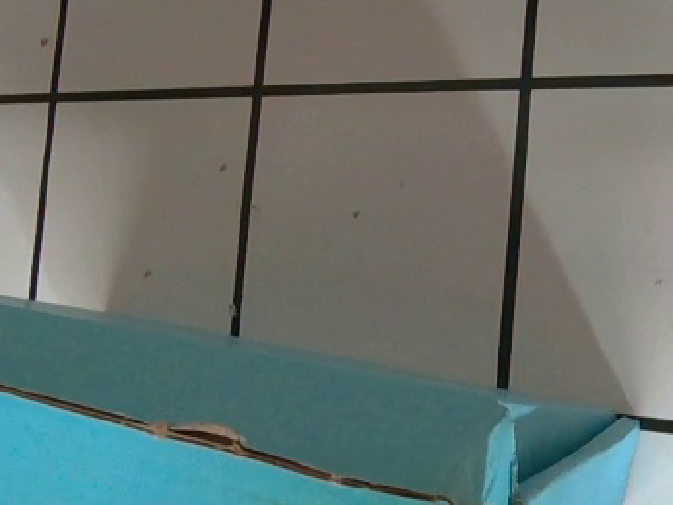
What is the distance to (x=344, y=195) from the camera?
0.864 feet

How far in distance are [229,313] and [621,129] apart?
149 mm

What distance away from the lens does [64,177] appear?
326 mm

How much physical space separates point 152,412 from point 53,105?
0.247m

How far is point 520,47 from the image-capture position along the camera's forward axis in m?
0.238

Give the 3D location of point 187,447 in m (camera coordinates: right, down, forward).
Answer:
(-0.020, 0.027, 0.108)

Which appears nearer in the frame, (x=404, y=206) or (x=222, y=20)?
(x=404, y=206)

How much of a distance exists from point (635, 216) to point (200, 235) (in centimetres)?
15.6

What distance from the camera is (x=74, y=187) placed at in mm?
323

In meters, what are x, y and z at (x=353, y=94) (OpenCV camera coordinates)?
(0.007, -0.054, 0.265)

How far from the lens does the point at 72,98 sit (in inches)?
12.90

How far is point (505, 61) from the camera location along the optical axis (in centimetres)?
24.0

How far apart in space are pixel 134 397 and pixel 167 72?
0.207 metres

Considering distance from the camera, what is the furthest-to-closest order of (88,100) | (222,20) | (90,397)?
(88,100)
(222,20)
(90,397)

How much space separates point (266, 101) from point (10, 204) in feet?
0.421

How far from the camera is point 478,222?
23.9 centimetres

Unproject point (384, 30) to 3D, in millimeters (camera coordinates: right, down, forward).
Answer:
(17, -75, 262)

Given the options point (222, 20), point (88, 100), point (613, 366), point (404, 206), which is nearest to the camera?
point (613, 366)

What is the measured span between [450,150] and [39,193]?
179mm

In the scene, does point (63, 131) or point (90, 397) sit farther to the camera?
point (63, 131)

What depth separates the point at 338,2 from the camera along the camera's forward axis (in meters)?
0.272

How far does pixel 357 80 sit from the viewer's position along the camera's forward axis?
10.43 inches
